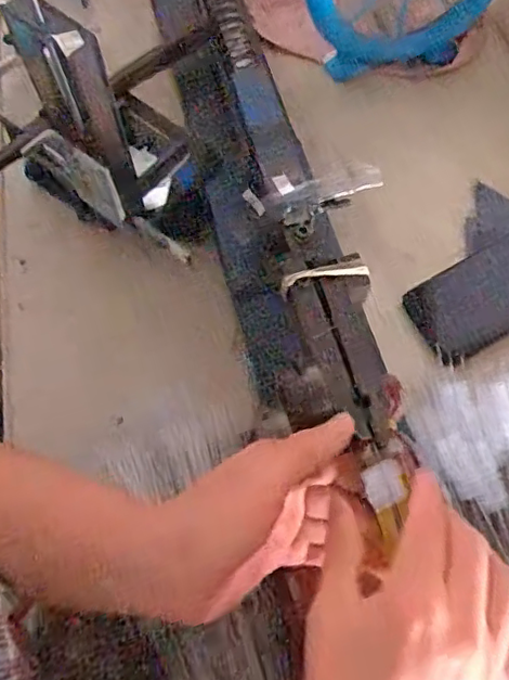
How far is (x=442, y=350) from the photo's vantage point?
0.541 meters

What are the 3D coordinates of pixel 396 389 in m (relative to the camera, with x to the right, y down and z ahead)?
(0.104, 0.027, 0.443)

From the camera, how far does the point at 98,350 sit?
1.868ft

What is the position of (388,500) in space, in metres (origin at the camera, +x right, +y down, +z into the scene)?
(0.075, 0.077, 0.352)

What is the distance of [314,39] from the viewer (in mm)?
706

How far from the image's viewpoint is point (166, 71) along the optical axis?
0.585m

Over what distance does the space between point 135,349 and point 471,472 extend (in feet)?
0.960

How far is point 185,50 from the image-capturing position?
575 mm

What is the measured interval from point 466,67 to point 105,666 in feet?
2.128

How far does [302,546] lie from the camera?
38.2cm

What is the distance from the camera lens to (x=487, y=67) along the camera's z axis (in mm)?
634

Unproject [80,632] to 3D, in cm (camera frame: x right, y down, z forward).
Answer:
(-10.1, 16.4, 43.8)

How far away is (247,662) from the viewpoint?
0.446 m

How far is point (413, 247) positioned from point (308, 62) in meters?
0.259

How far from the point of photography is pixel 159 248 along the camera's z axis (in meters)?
0.558

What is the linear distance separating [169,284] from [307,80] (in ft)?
1.015

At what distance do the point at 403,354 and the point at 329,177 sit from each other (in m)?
0.203
